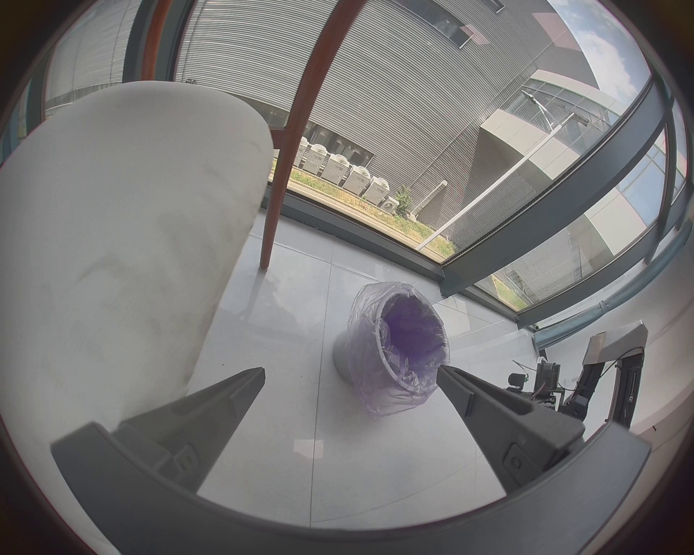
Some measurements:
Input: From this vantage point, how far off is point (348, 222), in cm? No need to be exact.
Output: 73
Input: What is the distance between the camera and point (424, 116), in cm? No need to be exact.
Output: 42
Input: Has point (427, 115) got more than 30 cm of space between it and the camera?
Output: Yep
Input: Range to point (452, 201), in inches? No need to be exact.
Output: 26
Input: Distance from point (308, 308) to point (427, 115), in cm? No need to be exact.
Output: 67
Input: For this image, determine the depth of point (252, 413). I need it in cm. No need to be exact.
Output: 33
